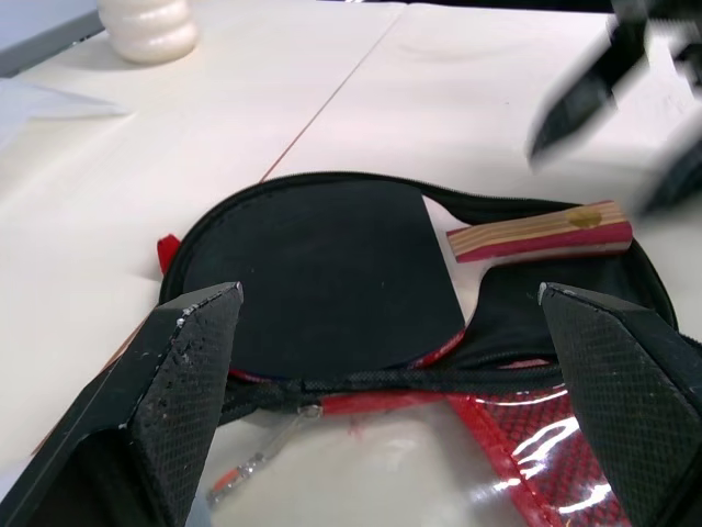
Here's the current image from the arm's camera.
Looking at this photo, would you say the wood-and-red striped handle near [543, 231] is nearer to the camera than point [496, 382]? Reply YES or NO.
NO
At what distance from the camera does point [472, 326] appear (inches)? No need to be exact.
approximately 8 in
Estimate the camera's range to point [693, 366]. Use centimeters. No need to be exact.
approximately 6 cm
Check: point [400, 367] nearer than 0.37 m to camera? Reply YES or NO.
YES
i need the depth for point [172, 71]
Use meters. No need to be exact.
approximately 0.47 m
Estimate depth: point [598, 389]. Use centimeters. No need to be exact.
approximately 8 cm
